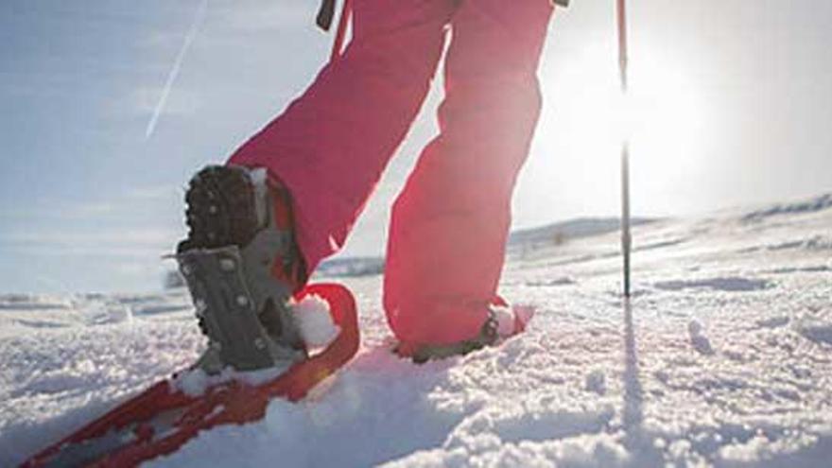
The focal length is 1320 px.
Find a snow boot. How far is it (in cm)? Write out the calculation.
Location: (241, 268)
Endpoints: (228, 165), (254, 368)
Apparent span = sqrt((254 - 228)^2 + (368 - 165)^2) = 205 px
True span ≈ 25.0 cm
Distance = focal length * true span / apparent span = 1320 * 25.0 / 205 = 161.0 cm
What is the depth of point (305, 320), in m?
1.673
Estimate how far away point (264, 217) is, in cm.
163.4
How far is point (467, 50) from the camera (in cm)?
182.3
